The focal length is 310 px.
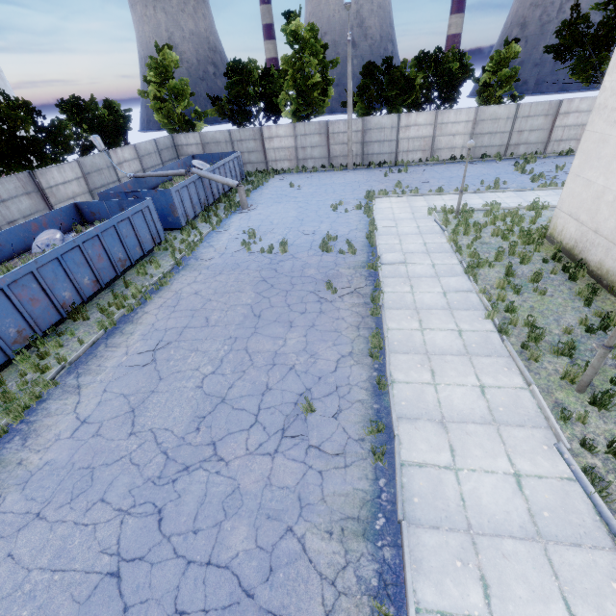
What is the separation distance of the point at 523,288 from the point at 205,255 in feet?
41.5

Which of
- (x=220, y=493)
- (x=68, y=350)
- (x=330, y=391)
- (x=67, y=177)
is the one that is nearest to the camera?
(x=220, y=493)

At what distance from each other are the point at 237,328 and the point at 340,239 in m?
7.32

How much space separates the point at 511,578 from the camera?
14.3 feet

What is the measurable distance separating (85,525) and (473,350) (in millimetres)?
9017

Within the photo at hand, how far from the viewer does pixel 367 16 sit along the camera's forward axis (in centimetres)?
7625

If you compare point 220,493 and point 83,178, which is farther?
point 83,178

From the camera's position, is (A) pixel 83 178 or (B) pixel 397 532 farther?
(A) pixel 83 178

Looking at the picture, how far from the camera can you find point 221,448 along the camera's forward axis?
251 inches

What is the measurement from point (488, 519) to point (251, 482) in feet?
13.3

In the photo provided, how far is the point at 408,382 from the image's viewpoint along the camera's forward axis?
24.1ft

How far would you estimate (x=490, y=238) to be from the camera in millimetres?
13320

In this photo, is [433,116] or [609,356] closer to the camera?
[609,356]

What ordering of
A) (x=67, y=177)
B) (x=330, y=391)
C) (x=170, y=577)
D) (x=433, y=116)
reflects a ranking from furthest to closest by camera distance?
(x=433, y=116) > (x=67, y=177) > (x=330, y=391) > (x=170, y=577)

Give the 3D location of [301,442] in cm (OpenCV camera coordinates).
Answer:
(-13, 276, 633)

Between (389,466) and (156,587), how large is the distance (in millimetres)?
4158

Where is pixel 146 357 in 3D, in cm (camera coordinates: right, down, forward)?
(-463, 142, 885)

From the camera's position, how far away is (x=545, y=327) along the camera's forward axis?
8.47 meters

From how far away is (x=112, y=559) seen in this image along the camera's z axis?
4957mm

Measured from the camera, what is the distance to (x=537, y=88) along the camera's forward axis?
75375 millimetres

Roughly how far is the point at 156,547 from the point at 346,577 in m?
3.09

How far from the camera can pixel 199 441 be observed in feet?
21.5

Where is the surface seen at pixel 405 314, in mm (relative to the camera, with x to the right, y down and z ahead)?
(3013, 193, 9500)
